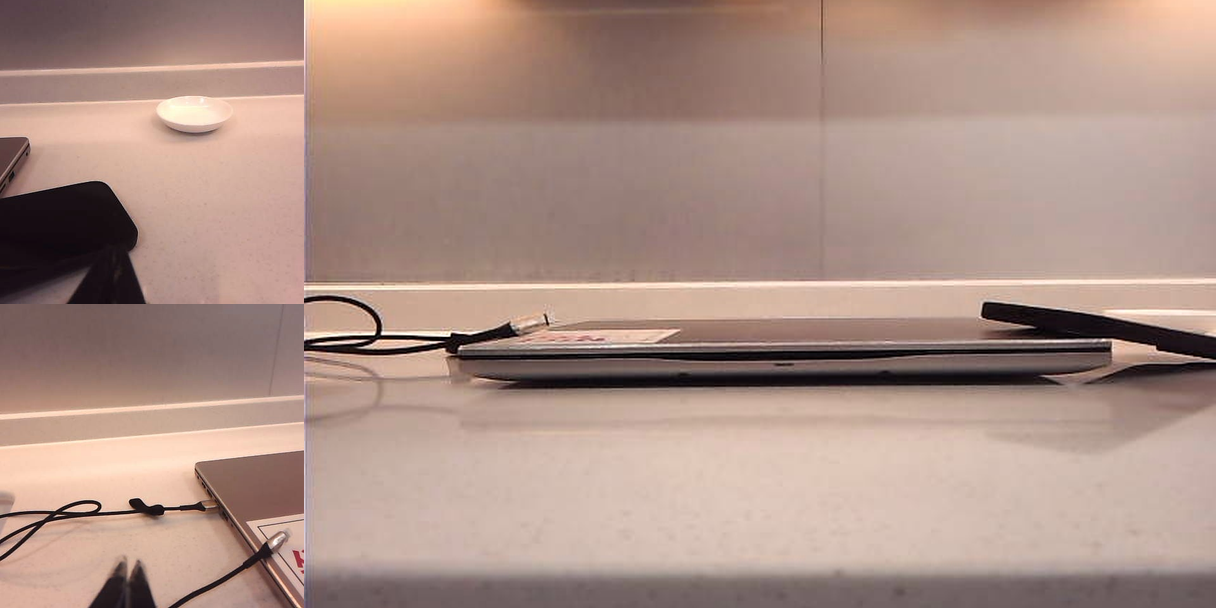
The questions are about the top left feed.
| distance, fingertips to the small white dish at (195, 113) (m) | 0.368 |
